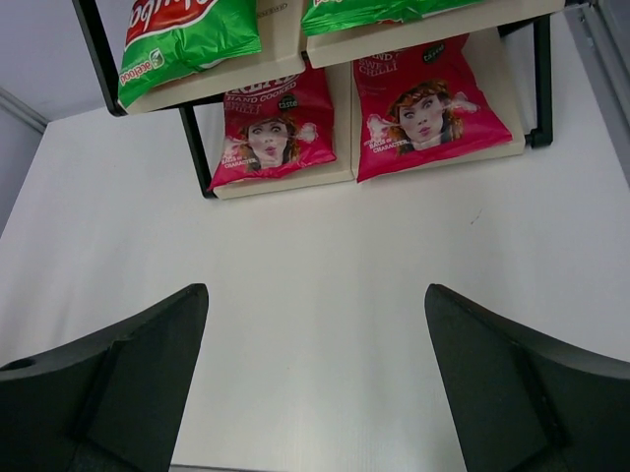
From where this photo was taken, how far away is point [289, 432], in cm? around 46.0 cm
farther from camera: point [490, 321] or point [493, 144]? point [493, 144]
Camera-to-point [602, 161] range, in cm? around 47.1 cm
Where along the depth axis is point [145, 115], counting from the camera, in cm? around 81.7 cm
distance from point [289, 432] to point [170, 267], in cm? around 32.0 cm
